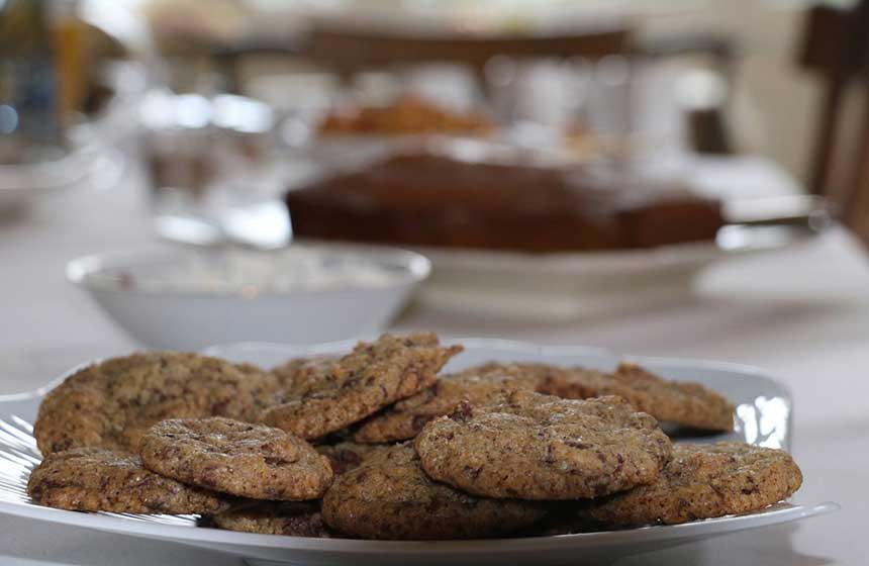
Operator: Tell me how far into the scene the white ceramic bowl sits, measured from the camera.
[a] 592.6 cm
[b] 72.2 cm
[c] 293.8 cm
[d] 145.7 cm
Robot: b
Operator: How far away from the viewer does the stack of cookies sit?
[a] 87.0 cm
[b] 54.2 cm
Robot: b
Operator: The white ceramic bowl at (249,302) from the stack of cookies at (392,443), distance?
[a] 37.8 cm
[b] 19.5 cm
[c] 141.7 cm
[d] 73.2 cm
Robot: b
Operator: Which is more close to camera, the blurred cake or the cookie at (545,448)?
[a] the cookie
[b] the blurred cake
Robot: a
